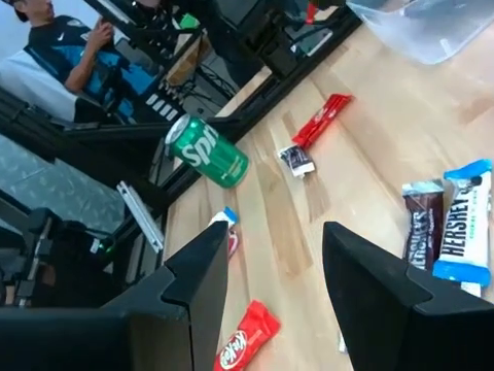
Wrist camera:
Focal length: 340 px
**Question:** A gripper sweeps horizontally across the image from the right edge to the left edge. Which does it pass first, the red bar located at (321, 117) or the blue bar located at (464, 223)?
A. the blue bar B. the red bar
**Answer:** A.

**Question:** If the picture were rotated 270 degrees clockwise, would the red bar located at (321, 117) appear above or below the blue bar located at (464, 223)?
A. above B. below
**Answer:** B.

**Question:** To crop the blue bar located at (464, 223) out of the photo while keeping the red bar located at (321, 117), which edge should you trim from: bottom or top?
A. top B. bottom
**Answer:** B.

**Question:** For a loop over y counting down from height-1 in top-left-origin pixel coordinates, which is reached first, the blue bar located at (464, 223) or the red bar located at (321, 117)?
A. the blue bar B. the red bar
**Answer:** A.

